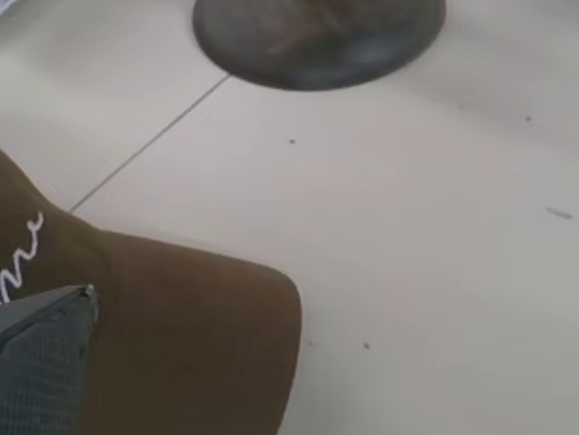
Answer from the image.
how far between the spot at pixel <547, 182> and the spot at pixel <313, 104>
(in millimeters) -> roughly 124 millimeters
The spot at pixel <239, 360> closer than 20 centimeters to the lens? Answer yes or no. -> No
